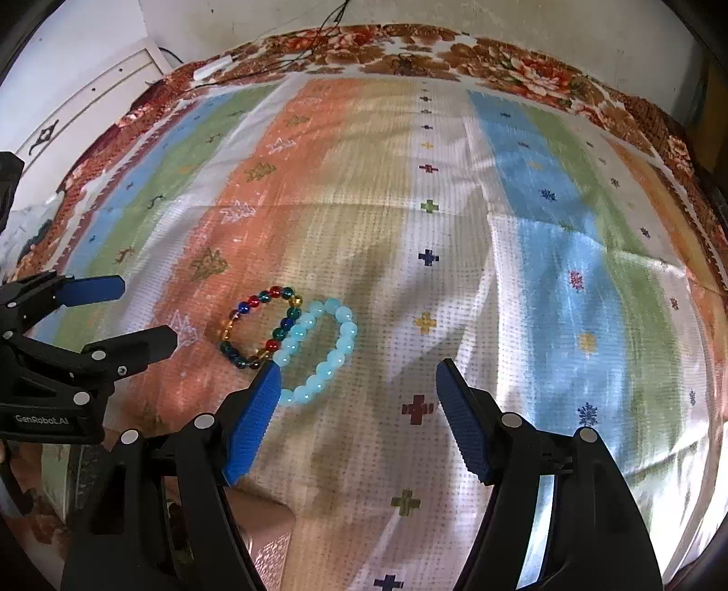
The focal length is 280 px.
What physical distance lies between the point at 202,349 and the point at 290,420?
89 mm

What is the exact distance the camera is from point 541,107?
0.411m

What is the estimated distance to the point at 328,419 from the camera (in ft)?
0.524

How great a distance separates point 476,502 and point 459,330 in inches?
4.49

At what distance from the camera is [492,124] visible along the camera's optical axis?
1.112 ft

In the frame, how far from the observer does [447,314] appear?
0.188m

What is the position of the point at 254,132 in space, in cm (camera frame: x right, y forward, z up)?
(-16.2, 34.6, 24.3)

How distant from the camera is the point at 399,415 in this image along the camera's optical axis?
15.7cm

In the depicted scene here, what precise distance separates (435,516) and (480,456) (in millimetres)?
91

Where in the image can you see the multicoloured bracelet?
(261, 325)

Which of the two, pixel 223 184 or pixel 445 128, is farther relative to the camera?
pixel 445 128

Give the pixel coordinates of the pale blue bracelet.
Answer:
(317, 352)

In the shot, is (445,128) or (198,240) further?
(445,128)

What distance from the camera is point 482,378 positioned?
0.164 meters

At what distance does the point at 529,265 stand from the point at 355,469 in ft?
0.660

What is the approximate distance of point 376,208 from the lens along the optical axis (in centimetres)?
24.3

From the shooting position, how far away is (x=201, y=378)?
6.82 inches

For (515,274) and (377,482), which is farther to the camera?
(515,274)

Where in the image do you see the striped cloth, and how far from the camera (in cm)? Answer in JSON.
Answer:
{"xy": [524, 282], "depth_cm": 19.8}

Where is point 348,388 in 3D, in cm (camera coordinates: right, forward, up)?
(-1.0, 16.9, -5.8)
